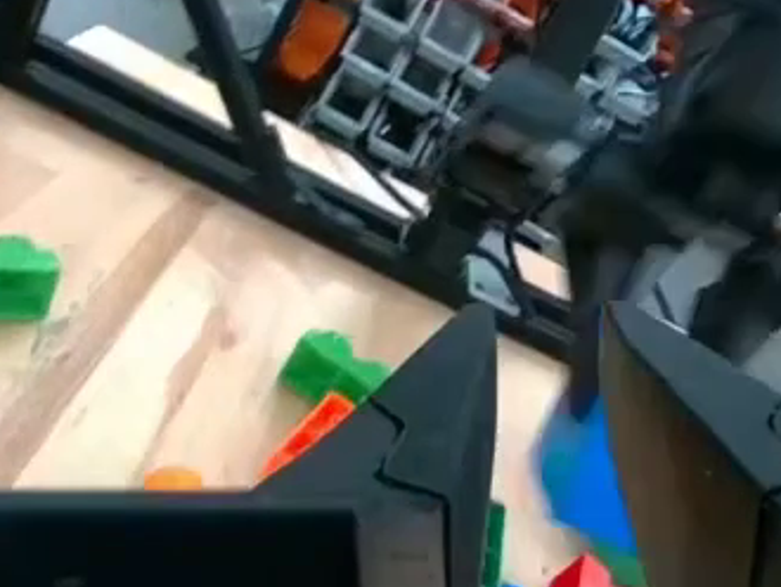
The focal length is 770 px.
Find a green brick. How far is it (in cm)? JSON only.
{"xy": [320, 370], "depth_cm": 44.6}
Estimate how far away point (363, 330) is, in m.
0.54
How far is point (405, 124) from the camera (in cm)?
225.6
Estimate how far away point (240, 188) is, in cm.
58.7
